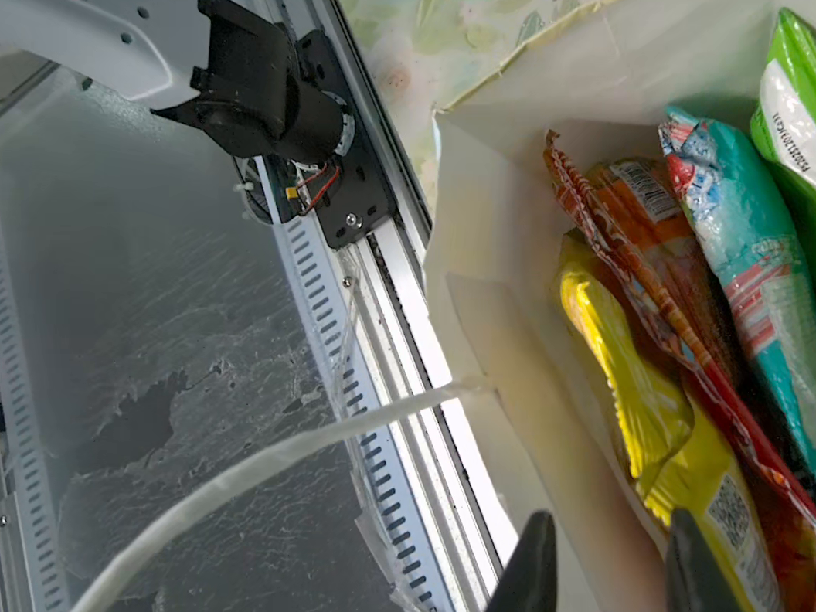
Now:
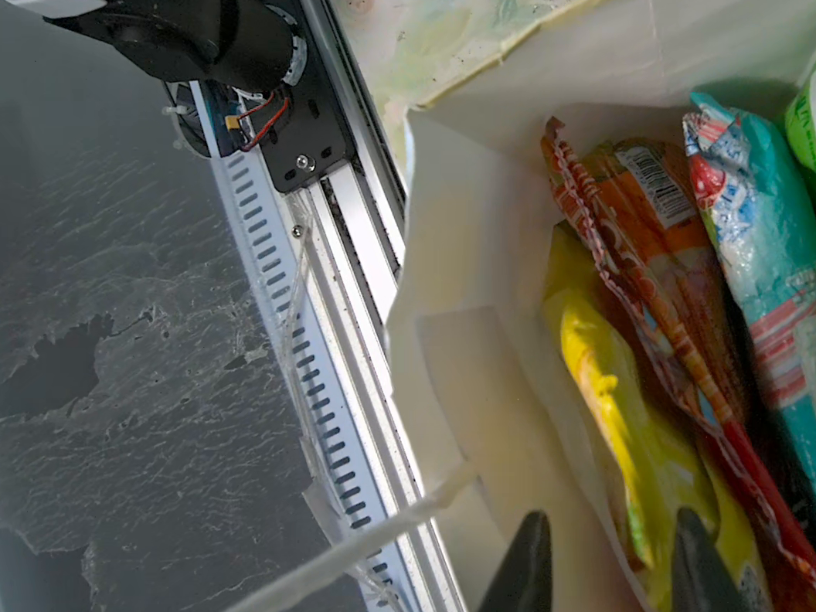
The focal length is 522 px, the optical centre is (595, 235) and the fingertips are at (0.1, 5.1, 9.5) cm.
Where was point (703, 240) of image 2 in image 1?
[685, 227]
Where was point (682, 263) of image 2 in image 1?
[671, 251]
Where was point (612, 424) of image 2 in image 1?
[603, 358]
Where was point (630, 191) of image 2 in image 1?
[623, 194]
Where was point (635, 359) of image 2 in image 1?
[627, 317]
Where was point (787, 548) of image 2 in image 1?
[762, 462]
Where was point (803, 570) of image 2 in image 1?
[778, 482]
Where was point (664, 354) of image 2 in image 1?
[649, 310]
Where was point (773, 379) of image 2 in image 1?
[747, 329]
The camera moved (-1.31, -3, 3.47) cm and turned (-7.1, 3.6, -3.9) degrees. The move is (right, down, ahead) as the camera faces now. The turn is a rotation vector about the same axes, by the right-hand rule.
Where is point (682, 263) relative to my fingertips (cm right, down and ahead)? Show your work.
Same point in image 1: (671, 251)
Lens distortion: small
With the camera's turn undone = (671, 251) rotated by (7.1, -3.6, 3.9) degrees = (639, 190)
Parallax in y = 190 - 263 = -73 px
Pixels from centre = 190 - 235 = -45 px
Depth = (focal length · move down - pixels from centre · move ahead) / parallax = (522 · (-3) - (-45) · 3.47) / (-73) = (-1566 - (-156.15)) / (-73) = -1409.85 / (-73) = 19.3 cm
Right of the camera = (x - centre x) · depth / focal length = (682 - 595) · 19.3 / 522 = 3.2 cm
Down from the camera = (y - centre y) · depth / focal length = (263 - 235) · 19.3 / 522 = 1.0 cm
Offset = (right, down, depth) - fingertips = (3.2, 1.0, 19.3) - (0.1, 5.1, 9.5) = (3.1, -4.1, 9.8) cm
Between the fingers? no
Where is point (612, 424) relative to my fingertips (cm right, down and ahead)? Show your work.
Same point in image 1: (603, 358)
Lens distortion: small
With the camera's turn undone = (603, 358) rotated by (7.1, -3.6, 3.9) degrees = (564, 291)
Parallax in y = 291 - 424 = -133 px
Pixels from centre = 291 - 235 = 56 px
Depth = (focal length · move down - pixels from centre · move ahead) / parallax = (522 · (-3) - 56 · 3.47) / (-133) = (-1566 - 194.32) / (-133) = -1760.32 / (-133) = 13.2 cm
Right of the camera ≈ 0.4 cm
Down from the camera ≈ 4.4 cm
Offset = (right, down, depth) - fingertips = (0.4, 4.4, 13.2) - (0.1, 5.1, 9.5) = (0.3, -0.7, 3.7) cm
Between the fingers? no
